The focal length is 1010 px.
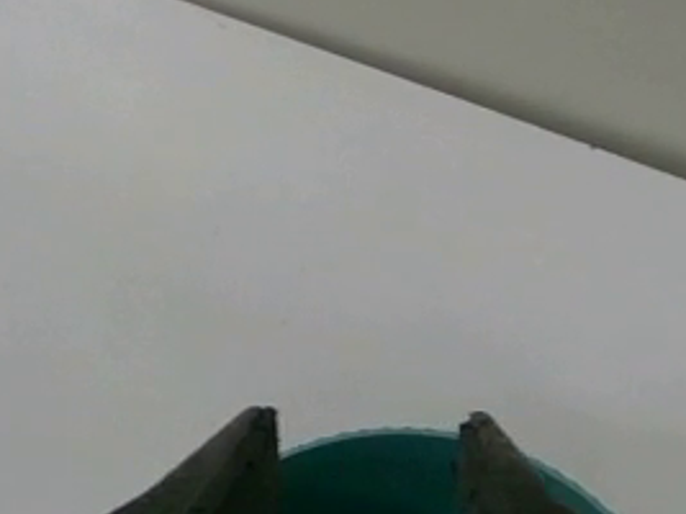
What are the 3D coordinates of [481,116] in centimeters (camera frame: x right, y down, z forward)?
(6.0, -6.0, 43.7)

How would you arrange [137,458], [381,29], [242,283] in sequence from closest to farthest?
[137,458]
[242,283]
[381,29]

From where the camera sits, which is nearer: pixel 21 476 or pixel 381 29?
pixel 21 476

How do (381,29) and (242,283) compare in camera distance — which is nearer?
(242,283)

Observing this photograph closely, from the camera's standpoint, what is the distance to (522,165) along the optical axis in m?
0.419

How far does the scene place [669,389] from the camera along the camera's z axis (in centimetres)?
35.5

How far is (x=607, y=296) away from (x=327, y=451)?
157 millimetres

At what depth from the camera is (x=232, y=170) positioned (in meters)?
0.446

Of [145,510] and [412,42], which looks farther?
[412,42]

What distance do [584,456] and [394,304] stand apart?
9.5 centimetres

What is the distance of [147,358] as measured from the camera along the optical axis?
40.1cm

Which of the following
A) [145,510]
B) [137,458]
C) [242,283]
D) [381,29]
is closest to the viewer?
[145,510]

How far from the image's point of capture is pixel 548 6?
374 millimetres

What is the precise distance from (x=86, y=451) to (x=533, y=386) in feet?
0.556

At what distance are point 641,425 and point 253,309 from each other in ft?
0.513

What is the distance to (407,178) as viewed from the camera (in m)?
0.427

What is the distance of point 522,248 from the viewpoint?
15.69 inches

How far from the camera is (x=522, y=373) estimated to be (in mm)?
369

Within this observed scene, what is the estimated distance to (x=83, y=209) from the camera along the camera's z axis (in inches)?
17.66

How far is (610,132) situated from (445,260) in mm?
88

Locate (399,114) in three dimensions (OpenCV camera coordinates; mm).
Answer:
(25, -62, 446)

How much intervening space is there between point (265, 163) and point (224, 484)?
1.097 ft

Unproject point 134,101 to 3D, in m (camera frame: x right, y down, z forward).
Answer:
(-0.096, -0.072, 0.480)
